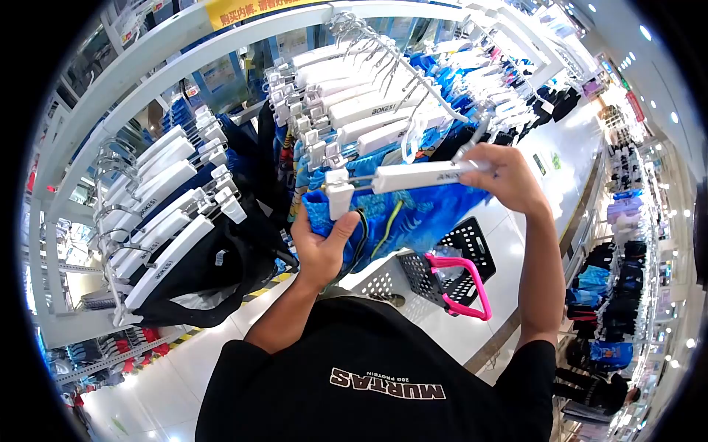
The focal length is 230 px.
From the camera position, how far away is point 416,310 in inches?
67.50

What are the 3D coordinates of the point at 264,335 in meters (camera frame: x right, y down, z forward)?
(-0.175, 0.167, 0.324)

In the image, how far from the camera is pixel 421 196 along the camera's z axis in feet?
0.988

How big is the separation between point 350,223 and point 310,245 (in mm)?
57

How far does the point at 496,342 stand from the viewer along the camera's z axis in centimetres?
198.0

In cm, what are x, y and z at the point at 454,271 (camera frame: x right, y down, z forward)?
(62.7, 25.9, 156.5)

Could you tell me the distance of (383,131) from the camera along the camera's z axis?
25.3cm

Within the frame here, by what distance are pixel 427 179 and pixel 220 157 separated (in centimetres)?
27.6

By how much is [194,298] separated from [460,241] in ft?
5.023

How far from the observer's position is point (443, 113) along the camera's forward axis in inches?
11.61

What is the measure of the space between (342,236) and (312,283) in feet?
0.262

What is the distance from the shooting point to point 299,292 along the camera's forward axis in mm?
295

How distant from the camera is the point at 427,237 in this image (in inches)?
21.38

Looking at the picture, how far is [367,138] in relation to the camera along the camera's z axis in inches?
9.72

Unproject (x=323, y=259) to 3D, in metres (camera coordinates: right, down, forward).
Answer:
(-0.054, 0.028, 0.266)

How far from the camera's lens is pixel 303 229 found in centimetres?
26.0

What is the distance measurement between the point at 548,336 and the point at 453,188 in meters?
0.302

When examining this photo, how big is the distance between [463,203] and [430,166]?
0.579 feet
